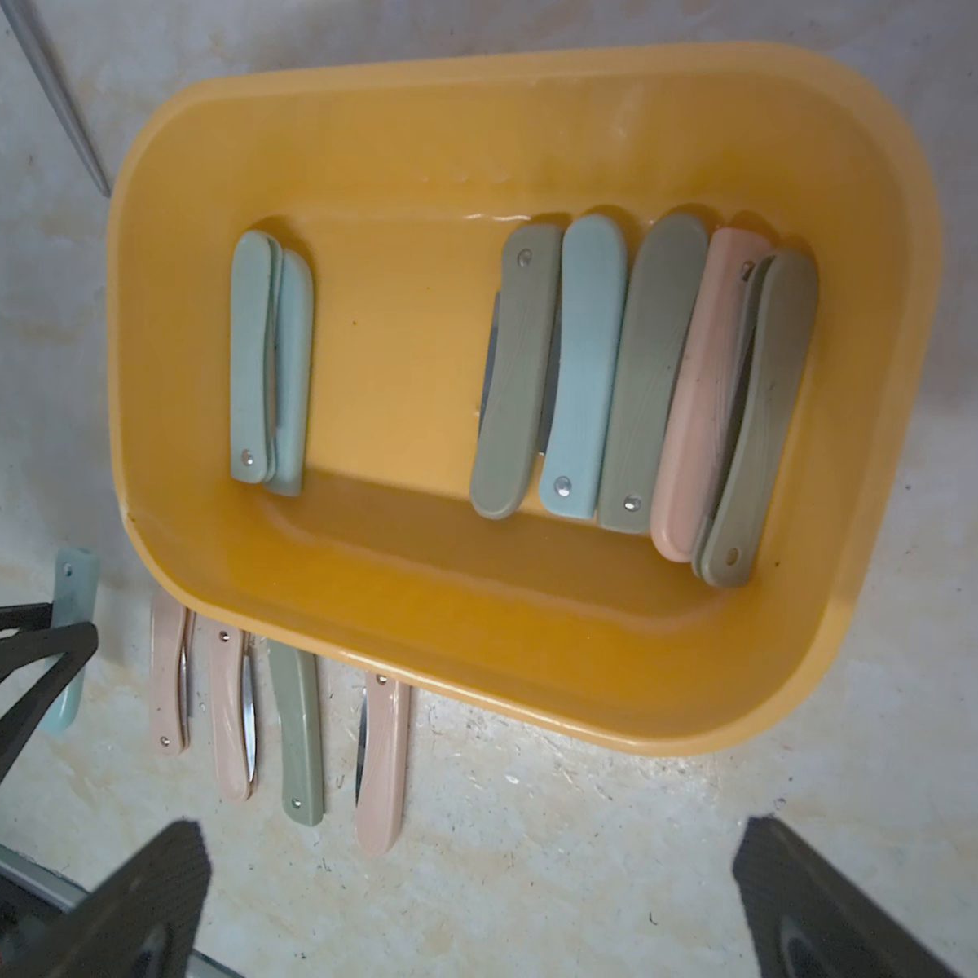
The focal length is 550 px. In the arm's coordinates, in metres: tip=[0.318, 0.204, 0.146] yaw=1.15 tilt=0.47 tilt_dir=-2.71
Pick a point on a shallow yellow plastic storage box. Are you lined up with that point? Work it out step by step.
Shallow yellow plastic storage box: at (534, 616)
Where the gripper would land: (599, 597)
Offset right in the picture ≈ -0.024 m
Offset up in the picture ≈ -0.007 m
Picture right, in the arm's axes = (cos(yaw), sin(yaw)) = (cos(1.15), sin(1.15)) = (0.408, 0.913)
Picture up, in the arm's axes = (-sin(yaw), cos(yaw)) = (-0.913, 0.408)
Move = offset right · picture right + offset up · picture up = -0.024 · (0.408, 0.913) + (-0.007) · (-0.913, 0.408) = (-0.003, -0.025) m
Target = tip + move = (0.318, 0.204) + (-0.003, -0.025) = (0.315, 0.179) m
Length of the move = √((-0.003)² + (-0.025)²) = 0.025 m
Lined up (within 0.02 m)? 0.025 ≥ 0.02, so no
